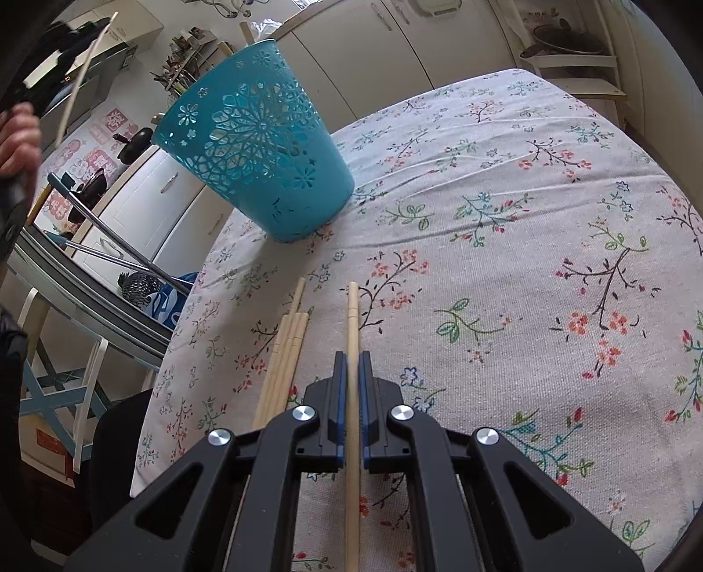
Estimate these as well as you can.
Query: In terms of distance to the camera, which is greater: point column 459, row 456 or point column 274, row 307?
Result: Point column 274, row 307
Query: What's the range from the camera to point column 435, row 207? Measure in centimetres.
Result: About 16.6cm
Query: Range to point column 521, row 99? Measure in centimetres.
Result: About 18.0cm
